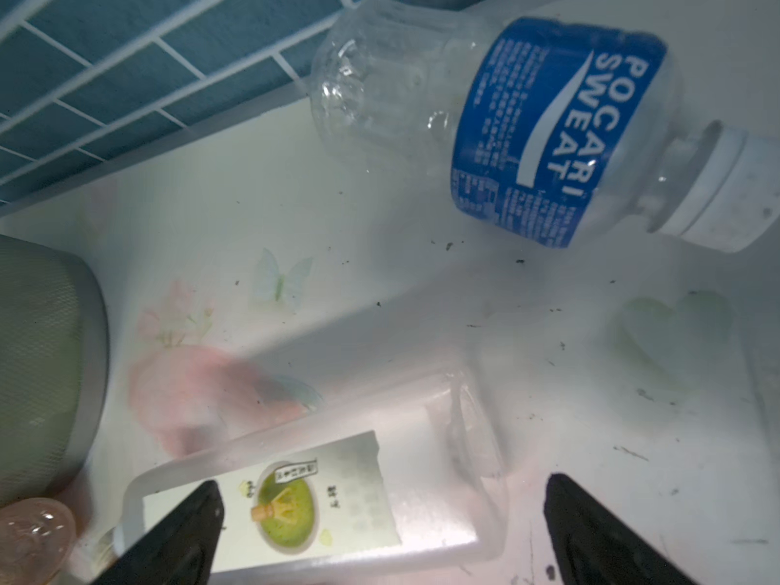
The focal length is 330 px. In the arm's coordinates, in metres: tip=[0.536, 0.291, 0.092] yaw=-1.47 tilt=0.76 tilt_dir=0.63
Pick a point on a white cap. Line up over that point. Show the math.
White cap: at (750, 177)
Where the gripper would land: (395, 480)
Error right in the image: about 0.101 m
Error up in the image: about 0.081 m
Image right, in the arm's axes = (cos(yaw), sin(yaw)) = (cos(-1.47), sin(-1.47)) = (0.101, -0.995)
Image up, in the arm's axes = (-sin(yaw), cos(yaw)) = (0.995, 0.101)
Move = error right * image right + error up * image up = 0.101 * (0.101, -0.995) + 0.081 * (0.995, 0.101) = (0.091, -0.092) m
Target = tip + move = (0.536, 0.291) + (0.091, -0.092) = (0.627, 0.199) m
Distance to move = sqrt(0.091^2 + (-0.092)^2) = 0.129 m
Already lined up (within 0.02 m)? 0.129 >= 0.02, so no
